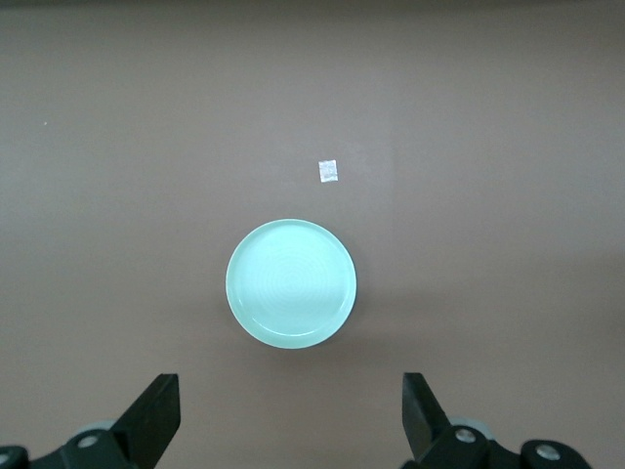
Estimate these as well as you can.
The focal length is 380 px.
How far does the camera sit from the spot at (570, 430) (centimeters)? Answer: Looks like 54.7 cm.
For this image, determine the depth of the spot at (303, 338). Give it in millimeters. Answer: Its depth is about 545 mm.
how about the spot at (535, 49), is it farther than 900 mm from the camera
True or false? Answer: False
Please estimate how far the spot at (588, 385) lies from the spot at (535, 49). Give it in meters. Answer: My estimate is 0.483 m.
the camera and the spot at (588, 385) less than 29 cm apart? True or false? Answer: False
